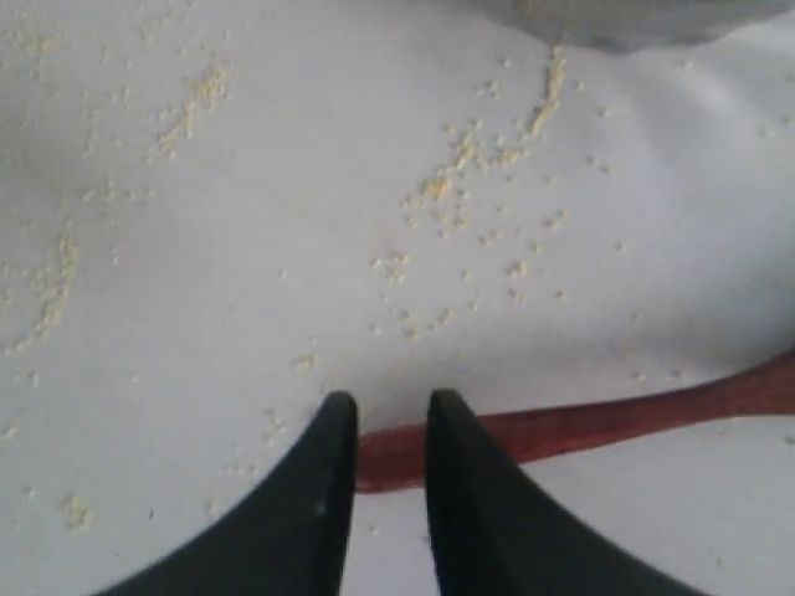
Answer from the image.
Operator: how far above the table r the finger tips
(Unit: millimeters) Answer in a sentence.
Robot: The tips are 56 millimetres up.
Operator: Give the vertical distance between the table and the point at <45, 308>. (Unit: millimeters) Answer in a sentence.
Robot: It's 0 millimetres up.
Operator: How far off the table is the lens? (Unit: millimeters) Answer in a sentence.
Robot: The camera is at 177 millimetres.
